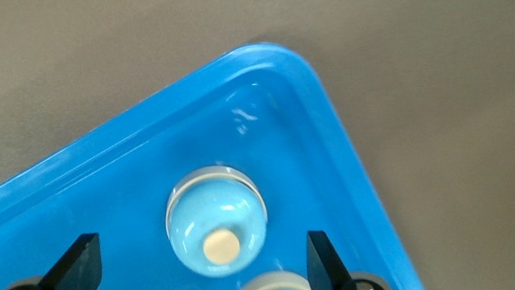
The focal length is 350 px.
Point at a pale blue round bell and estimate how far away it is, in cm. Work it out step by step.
Location: (216, 221)
Endpoints: (216, 165), (216, 276)
Apparent size = 276 − 165 = 111 px
Physical size ≈ 6.4 cm
Distance from the camera = focal length × physical size / apparent size = 350 × 6.4 / 111 = 20.2 cm
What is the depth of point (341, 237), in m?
0.244
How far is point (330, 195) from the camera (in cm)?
23.4
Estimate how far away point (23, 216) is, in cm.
22.0
